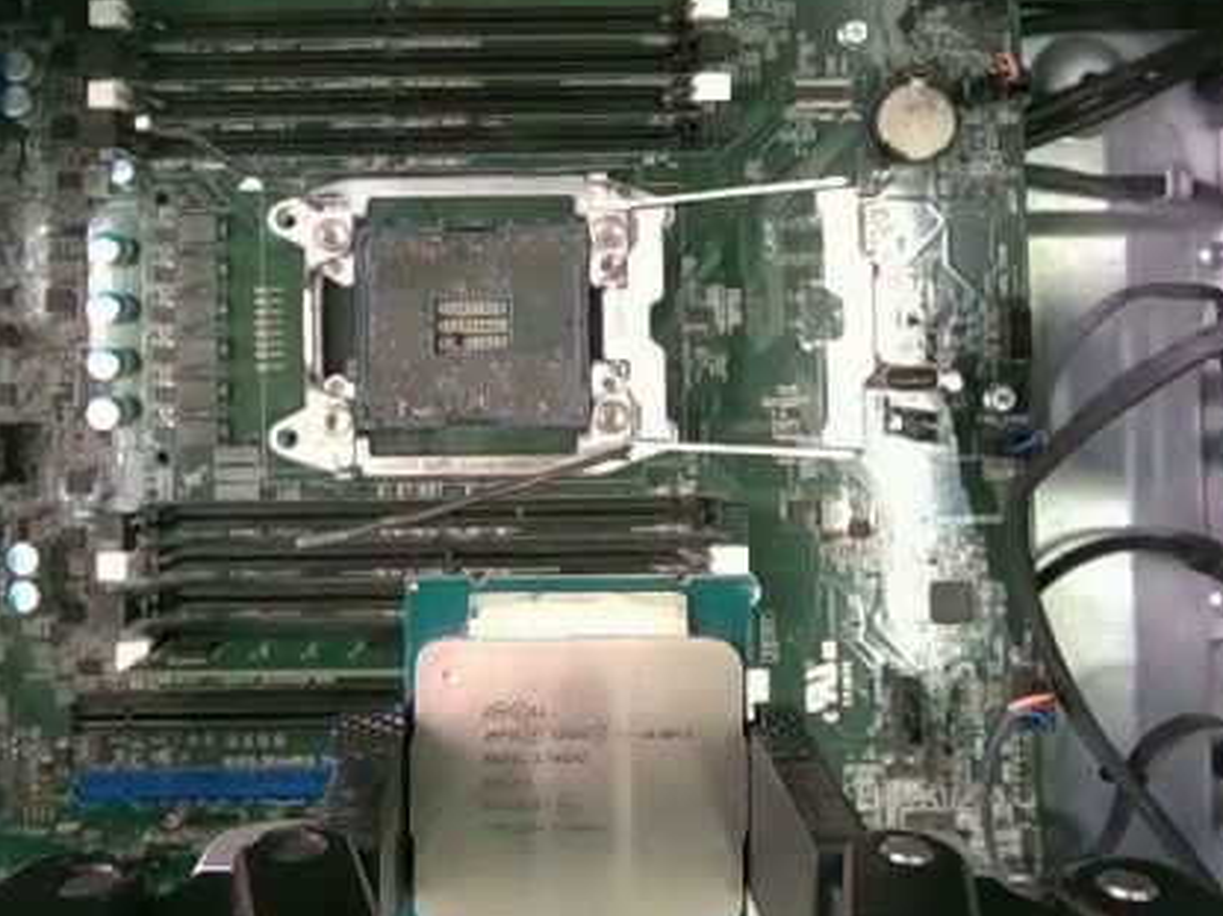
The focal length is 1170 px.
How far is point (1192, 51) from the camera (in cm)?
30.8
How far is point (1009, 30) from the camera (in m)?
0.302
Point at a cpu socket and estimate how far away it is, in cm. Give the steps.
Position in the image: (475, 304)
Edges: (302, 326), (649, 326)
Apparent size = 649 - 302 = 347 px
Actual size ≈ 8.7 cm
Depth = focal length × actual size / apparent size = 1170 × 8.7 / 347 = 29.3 cm
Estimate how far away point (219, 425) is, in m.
0.297
